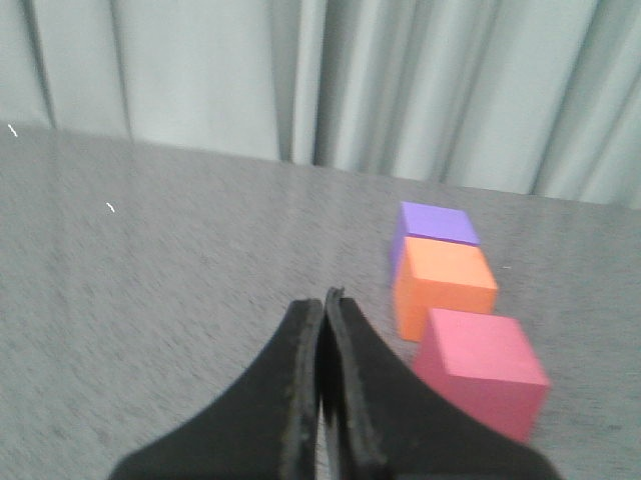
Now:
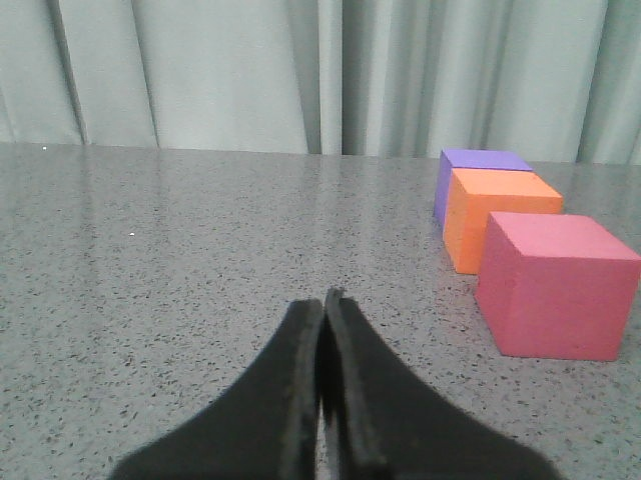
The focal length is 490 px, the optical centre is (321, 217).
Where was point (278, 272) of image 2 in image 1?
[237, 327]
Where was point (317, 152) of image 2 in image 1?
[288, 159]
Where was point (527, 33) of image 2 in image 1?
[503, 67]
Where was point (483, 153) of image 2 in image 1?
[437, 212]
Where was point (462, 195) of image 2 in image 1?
[410, 274]
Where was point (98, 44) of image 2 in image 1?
[72, 29]
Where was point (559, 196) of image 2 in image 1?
[494, 287]
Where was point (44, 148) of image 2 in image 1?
[10, 127]
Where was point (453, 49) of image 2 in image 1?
[430, 75]
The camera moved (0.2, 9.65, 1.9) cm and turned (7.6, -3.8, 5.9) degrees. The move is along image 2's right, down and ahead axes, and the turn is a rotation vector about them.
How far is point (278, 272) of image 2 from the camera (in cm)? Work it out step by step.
In image 1: (237, 327)
Lens distortion: small
Without the rotation = (237, 327) rotated by (-7.6, 3.8, -5.9) degrees = (283, 403)
Shift in y = 403 - 272 = 131 px
Pixels from centre = 403 - 217 = 186 px
Depth = (focal length × move down - pixels from centre × move ahead) / shift = (490 × 9.65 - 186 × 1.9) / 131 = (4728.5 - 353.4) / 131 = 4375.1 / 131 = 33.4 cm
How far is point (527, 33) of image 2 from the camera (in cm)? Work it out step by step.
In image 1: (503, 67)
Lens distortion: small
Without the rotation = (503, 67) rotated by (-7.6, 3.8, -5.9) degrees = (521, 114)
Shift in y = 114 - 33 = 81 px
Pixels from centre = 114 - 217 = -103 px
Depth = (focal length × move down - pixels from centre × move ahead) / shift = (490 × 9.65 - (-103) × 1.9) / 81 = (4728.5 - (-195.7)) / 81 = 4924.2 / 81 = 60.8 cm
